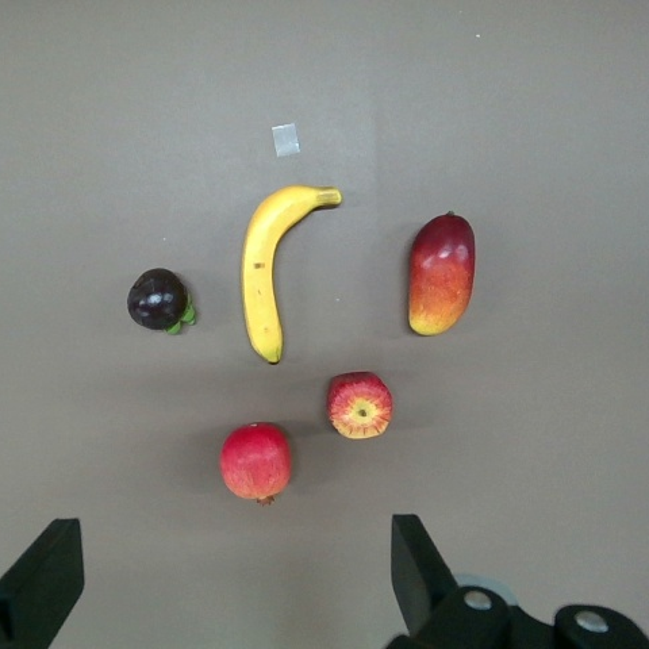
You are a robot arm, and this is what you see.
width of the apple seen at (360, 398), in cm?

6.3 centimeters

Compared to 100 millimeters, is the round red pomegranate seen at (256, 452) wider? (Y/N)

N

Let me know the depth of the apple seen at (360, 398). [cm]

52.2 centimeters

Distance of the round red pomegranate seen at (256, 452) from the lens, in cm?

53.6 centimeters

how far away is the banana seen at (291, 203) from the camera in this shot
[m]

0.516 meters

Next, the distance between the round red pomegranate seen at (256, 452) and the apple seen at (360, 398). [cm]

11.9 centimeters

